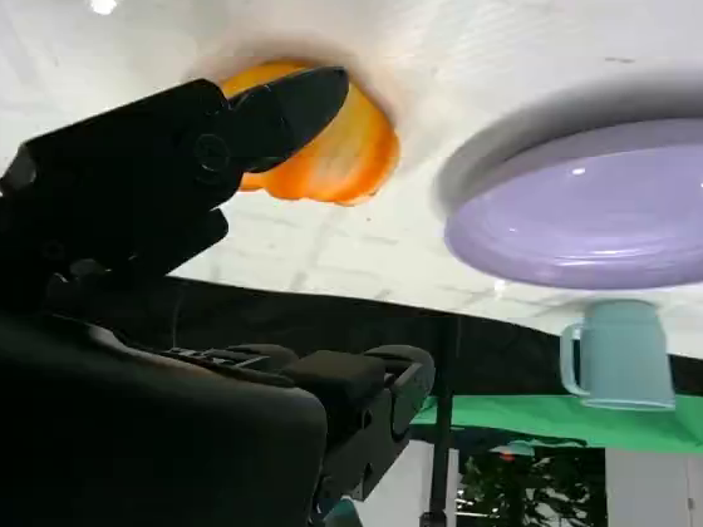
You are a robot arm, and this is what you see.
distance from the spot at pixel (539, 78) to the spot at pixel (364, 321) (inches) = 23.9
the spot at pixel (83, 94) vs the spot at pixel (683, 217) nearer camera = spot at pixel (83, 94)
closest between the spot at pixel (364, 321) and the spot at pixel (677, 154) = spot at pixel (677, 154)
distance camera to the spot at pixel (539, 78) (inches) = 8.3
